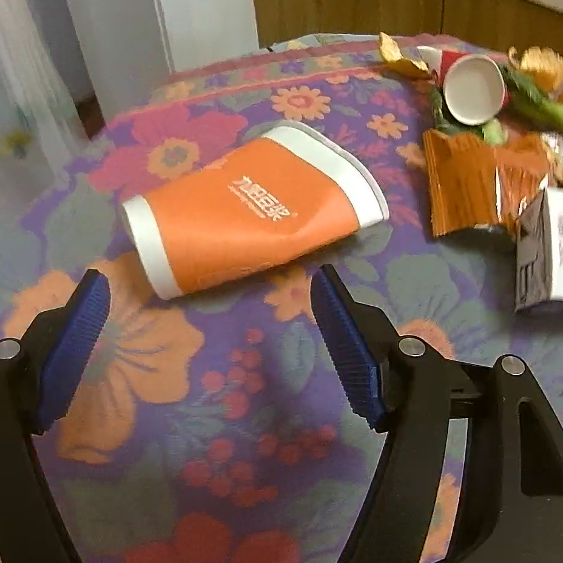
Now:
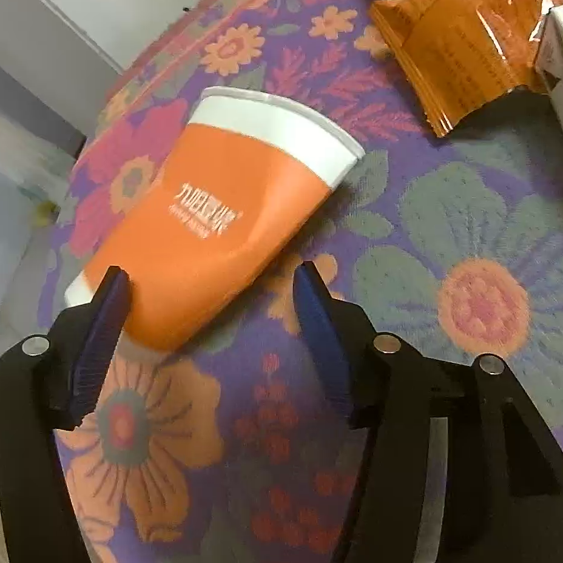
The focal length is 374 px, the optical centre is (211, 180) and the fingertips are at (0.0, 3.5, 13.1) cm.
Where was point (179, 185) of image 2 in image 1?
[239, 175]
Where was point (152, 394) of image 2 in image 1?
[131, 327]
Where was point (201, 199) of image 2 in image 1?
[259, 193]
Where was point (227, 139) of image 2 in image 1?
[296, 162]
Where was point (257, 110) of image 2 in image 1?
[327, 154]
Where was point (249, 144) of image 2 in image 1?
[314, 173]
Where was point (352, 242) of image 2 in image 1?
[346, 275]
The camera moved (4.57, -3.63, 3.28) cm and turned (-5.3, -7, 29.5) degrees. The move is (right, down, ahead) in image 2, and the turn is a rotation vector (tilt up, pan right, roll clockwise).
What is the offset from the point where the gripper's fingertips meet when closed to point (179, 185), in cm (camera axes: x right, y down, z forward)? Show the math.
Same point in image 1: (239, 175)
Lens distortion: small
With the camera's turn undone = (239, 175) rotated by (5.3, 7, -29.5) degrees = (269, 116)
Disparity in x = 269 - 179 = 90 px
Pixels from centre = 269 - 211 = 58 px
Depth = (focal length * move right - pixels from centre * move ahead) / disparity = (374 * 4.57 - 58 * 3.28) / 90 = (1709.18 - 190.24) / 90 = 1518.94 / 90 = 16.9 cm
Right of the camera = (x - centre x) * depth / focal length = (179 - 211) * 16.9 / 374 = -1.4 cm
Down from the camera = (y - centre y) * depth / focal length = (185 - 180) * 16.9 / 374 = 0.2 cm
Offset = (right, down, depth) - fingertips = (-1.4, 0.2, 16.9) - (0.0, 3.5, 13.1) = (-1.4, -3.3, 3.8) cm
Between the fingers? no
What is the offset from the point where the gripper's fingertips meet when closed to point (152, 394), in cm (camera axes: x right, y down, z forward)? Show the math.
Same point in image 1: (131, 327)
Lens distortion: too large to triangulate
Depth ≈ 15.2 cm
Right of the camera ≈ -2.8 cm
Down from the camera ≈ 9.9 cm
Offset = (right, down, depth) - fingertips = (-2.8, 9.9, 15.2) - (0.0, 3.5, 13.1) = (-2.8, 6.4, 2.1) cm
Between the fingers? no
